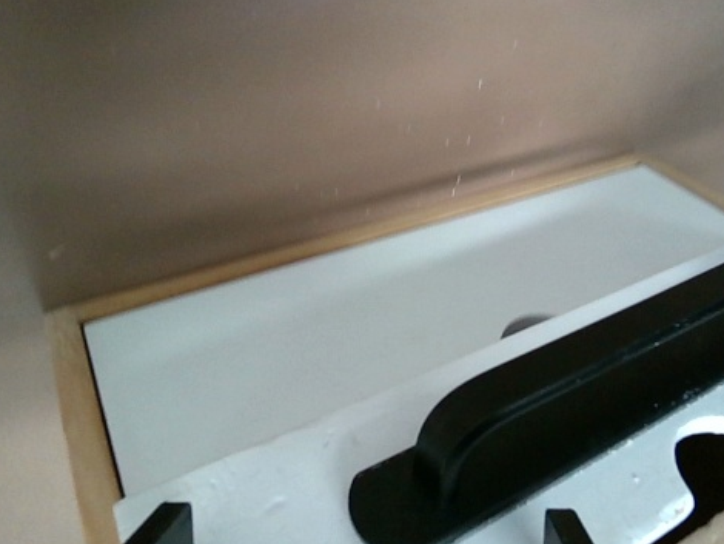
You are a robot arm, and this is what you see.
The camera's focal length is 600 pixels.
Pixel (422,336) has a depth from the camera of 0.261 metres.
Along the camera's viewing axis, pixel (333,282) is 0.283 metres out.
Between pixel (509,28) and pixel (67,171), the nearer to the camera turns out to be pixel (67,171).
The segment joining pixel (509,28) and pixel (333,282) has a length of 0.148 metres.
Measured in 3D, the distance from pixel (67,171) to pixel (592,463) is 0.207 metres.
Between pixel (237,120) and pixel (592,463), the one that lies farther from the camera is pixel (237,120).
